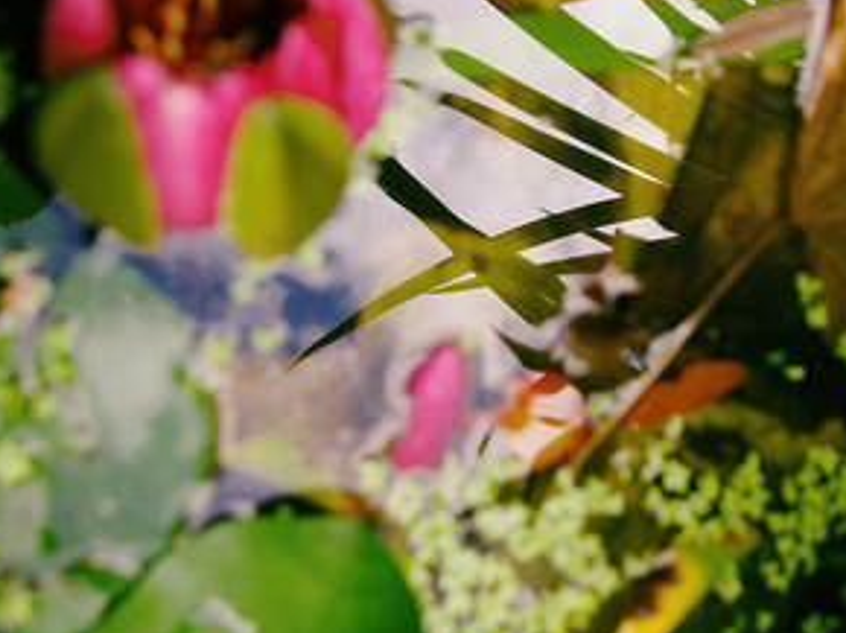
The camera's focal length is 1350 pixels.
How far does the plant stem @ x=678, y=342 extend at its longest, in inches? Reply in plain English.
2.5 in.
Looking at this photo, what's the depth of the plant stem @ x=678, y=342, in inches? Reply in plain English.
10.6 in, roughly.
